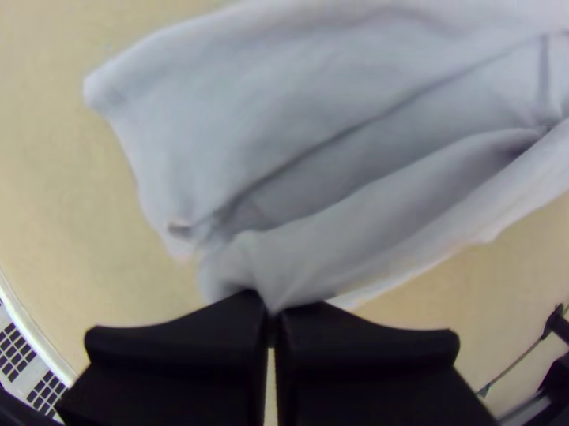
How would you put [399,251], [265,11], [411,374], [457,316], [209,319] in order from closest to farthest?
[411,374], [209,319], [265,11], [399,251], [457,316]

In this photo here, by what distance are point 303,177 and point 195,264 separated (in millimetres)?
94

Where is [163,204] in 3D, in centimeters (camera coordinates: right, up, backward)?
(-7.7, 0.6, -16.2)

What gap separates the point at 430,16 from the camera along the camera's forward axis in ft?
0.425

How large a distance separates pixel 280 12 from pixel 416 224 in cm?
15.9

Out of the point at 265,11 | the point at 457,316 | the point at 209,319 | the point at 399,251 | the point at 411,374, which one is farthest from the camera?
the point at 457,316

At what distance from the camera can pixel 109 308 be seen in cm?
18.5

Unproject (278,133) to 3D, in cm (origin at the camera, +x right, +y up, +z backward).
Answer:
(-0.3, 4.5, -14.9)

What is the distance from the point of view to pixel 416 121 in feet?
0.523

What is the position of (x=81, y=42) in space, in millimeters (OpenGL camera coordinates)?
(-150, 131, -131)

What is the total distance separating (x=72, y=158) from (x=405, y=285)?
27.1 centimetres

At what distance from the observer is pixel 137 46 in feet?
0.436

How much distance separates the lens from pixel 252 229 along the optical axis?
170 mm

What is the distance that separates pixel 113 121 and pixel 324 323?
0.175 m

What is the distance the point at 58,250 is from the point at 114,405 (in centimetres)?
21.6

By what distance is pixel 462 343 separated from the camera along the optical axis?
217 mm

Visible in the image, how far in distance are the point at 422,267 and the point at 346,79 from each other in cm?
14.3

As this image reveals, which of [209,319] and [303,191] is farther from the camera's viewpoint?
[303,191]

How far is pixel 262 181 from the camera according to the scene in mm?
161

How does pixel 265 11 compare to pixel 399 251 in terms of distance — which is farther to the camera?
pixel 399 251

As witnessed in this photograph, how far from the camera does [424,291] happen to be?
0.195 m

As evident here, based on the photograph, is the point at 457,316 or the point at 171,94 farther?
the point at 457,316

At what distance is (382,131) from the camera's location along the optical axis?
0.161m
